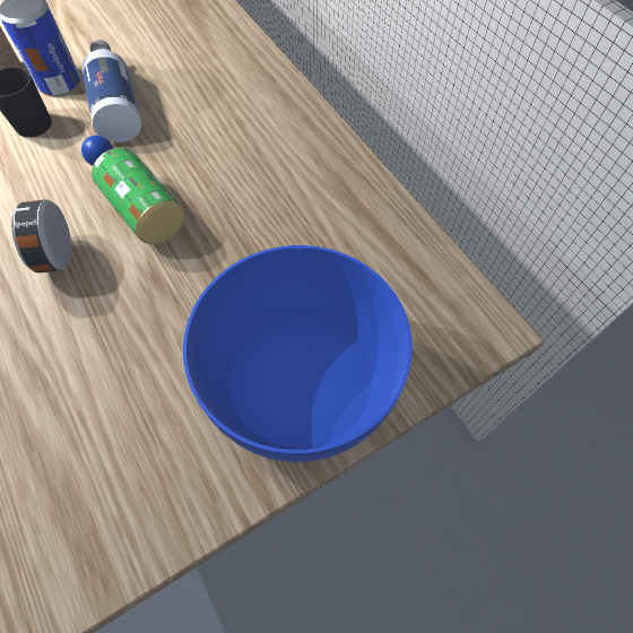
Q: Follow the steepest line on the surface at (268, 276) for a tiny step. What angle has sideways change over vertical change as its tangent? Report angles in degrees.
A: 8
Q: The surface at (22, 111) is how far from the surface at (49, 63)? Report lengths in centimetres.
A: 9.2
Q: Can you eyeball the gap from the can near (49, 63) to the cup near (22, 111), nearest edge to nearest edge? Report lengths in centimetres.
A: 3.1
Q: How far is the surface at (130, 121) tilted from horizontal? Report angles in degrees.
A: 90
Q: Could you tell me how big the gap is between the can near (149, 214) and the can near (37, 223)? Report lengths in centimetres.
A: 5.5
